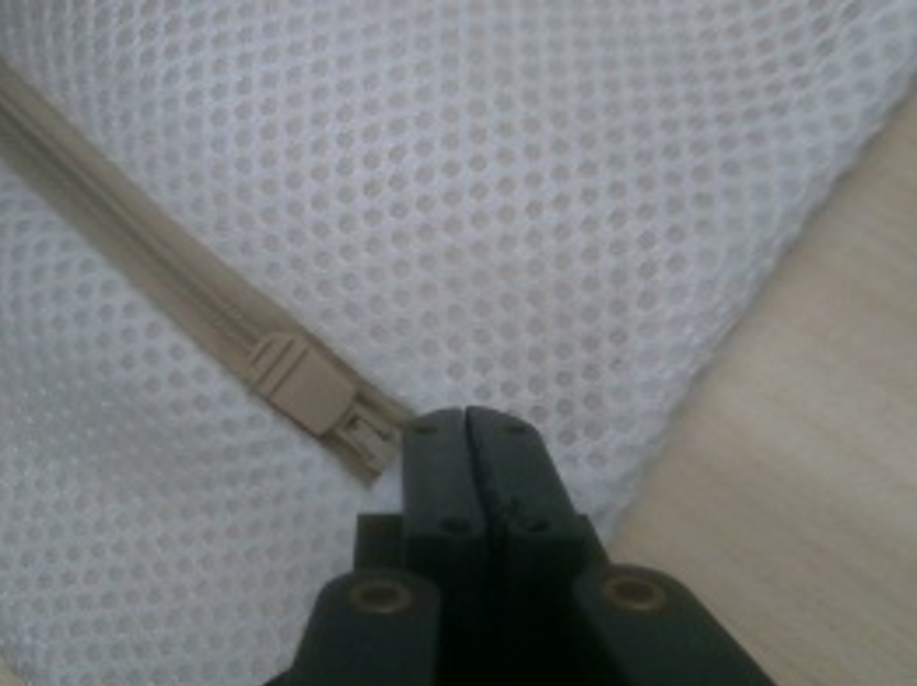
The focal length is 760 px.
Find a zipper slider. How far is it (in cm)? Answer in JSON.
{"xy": [299, 379], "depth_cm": 12.1}
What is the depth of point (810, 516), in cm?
11.0
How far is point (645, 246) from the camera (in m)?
0.113
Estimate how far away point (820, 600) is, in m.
0.109
